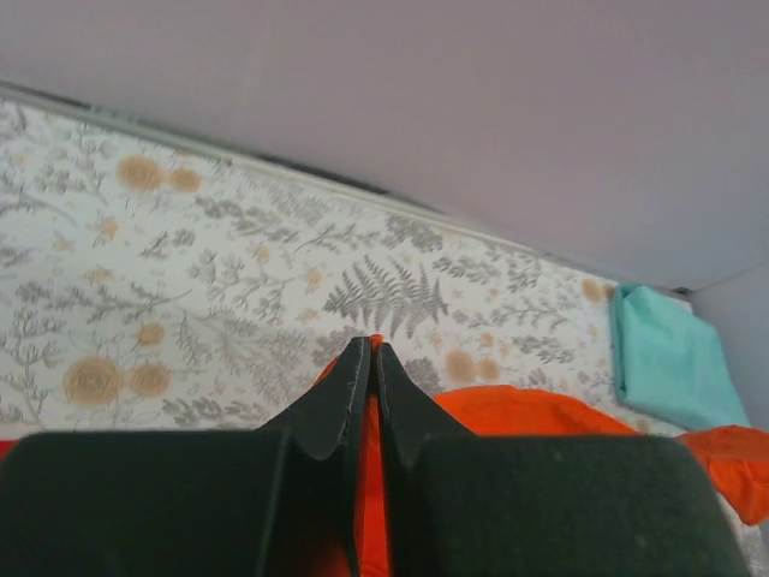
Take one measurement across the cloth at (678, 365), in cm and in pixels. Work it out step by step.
Actual size ≈ 18.6 cm
Edges: (674, 303), (683, 426)
Apparent size = √((683 - 674)² + (426 - 303)²) = 123 px
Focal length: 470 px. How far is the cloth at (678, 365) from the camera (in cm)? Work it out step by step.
Distance from the camera = focal length · actual size / apparent size = 470 · 18.6 / 123 = 71.1 cm
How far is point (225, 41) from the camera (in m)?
0.41
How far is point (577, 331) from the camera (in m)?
0.65
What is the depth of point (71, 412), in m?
0.35
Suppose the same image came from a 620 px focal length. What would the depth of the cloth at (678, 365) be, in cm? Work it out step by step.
Distance from the camera = focal length · actual size / apparent size = 620 · 18.6 / 123 = 93.8 cm
